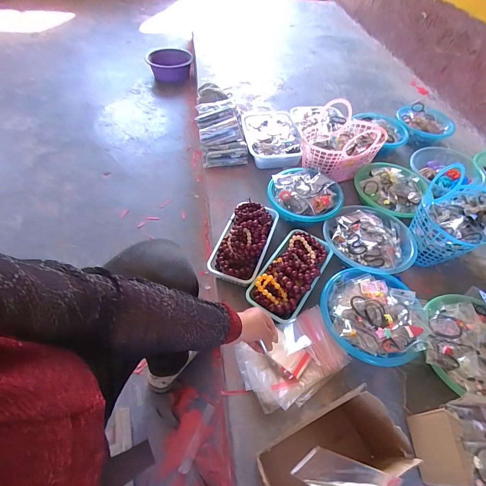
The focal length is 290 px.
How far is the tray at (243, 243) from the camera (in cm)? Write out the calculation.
Edges: (260, 203), (224, 280)
True size ≈ 23.0 cm
Apparent size = √((260 - 224)² + (280 - 203)²) = 85 px
Depth = focal length · true size / apparent size = 290 · 23.0 / 85 = 78.5 cm
